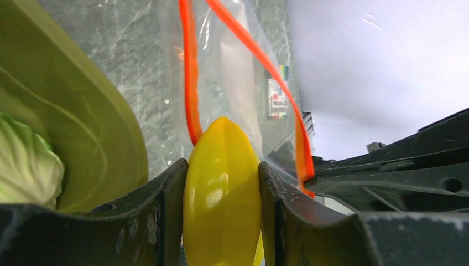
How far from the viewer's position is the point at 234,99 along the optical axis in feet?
1.60

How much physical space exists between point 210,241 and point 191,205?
0.02 metres

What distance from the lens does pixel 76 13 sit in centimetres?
26.7

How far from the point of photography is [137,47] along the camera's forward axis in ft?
1.07

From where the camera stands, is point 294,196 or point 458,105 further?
point 458,105

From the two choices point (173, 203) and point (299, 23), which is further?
point (299, 23)

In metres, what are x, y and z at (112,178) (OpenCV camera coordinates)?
(-0.087, 0.031, 0.170)

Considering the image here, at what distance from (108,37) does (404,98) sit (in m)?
0.71

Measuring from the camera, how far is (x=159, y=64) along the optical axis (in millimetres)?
354

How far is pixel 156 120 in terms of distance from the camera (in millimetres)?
354

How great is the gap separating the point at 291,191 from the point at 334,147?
80.6 cm

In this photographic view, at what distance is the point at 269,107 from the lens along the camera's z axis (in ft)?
1.95

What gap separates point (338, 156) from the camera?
839mm

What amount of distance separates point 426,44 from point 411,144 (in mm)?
587

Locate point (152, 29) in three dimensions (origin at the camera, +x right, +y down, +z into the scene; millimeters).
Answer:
(-117, -151, 343)

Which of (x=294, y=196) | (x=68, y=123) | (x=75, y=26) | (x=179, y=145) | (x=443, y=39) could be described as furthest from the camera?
(x=443, y=39)

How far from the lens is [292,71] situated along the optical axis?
0.72 m

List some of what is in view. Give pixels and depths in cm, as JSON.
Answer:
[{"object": "green leaf", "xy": [25, 166], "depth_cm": 15.8}, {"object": "yellow pepper", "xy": [221, 191], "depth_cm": 11.9}]
